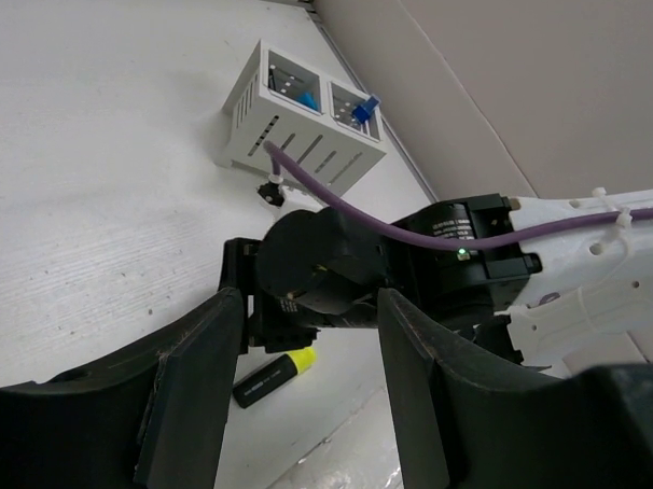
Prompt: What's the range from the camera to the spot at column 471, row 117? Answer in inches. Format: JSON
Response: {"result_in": 31.1}

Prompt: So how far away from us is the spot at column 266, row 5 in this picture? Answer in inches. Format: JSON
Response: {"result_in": 31.5}

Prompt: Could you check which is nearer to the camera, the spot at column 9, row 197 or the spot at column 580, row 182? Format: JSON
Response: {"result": "spot at column 9, row 197"}

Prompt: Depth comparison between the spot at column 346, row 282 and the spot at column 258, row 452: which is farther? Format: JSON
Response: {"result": "spot at column 258, row 452"}

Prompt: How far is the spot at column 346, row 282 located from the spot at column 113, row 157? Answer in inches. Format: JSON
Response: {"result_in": 13.8}

